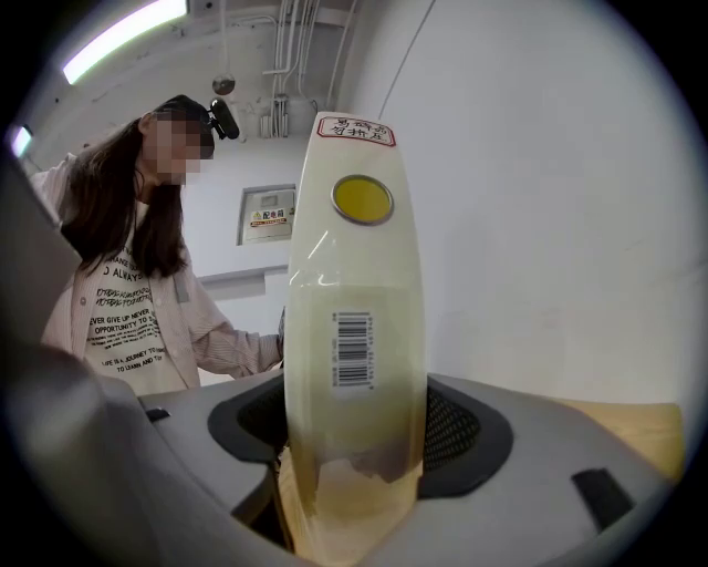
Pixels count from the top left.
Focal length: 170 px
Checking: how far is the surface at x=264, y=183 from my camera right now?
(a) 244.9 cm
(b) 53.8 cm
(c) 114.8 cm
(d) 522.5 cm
c

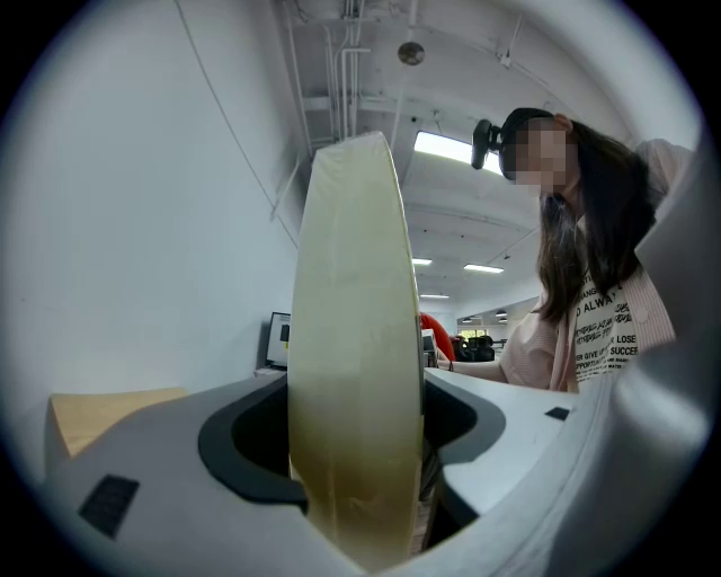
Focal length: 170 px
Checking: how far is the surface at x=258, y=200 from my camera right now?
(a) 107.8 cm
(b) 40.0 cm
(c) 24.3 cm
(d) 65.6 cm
a

